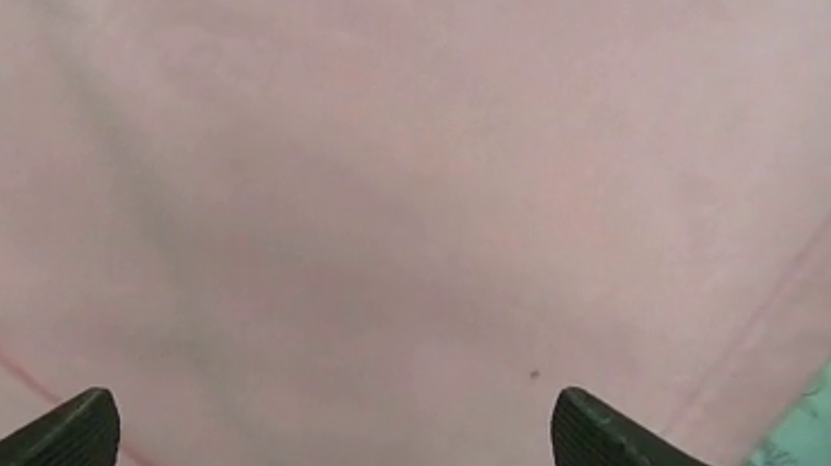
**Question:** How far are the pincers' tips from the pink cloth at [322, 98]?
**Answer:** About 4.0 in straight-line.

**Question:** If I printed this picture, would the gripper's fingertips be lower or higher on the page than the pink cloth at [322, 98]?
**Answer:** In the picture, the gripper's fingertips appear lower than the pink cloth at [322, 98].

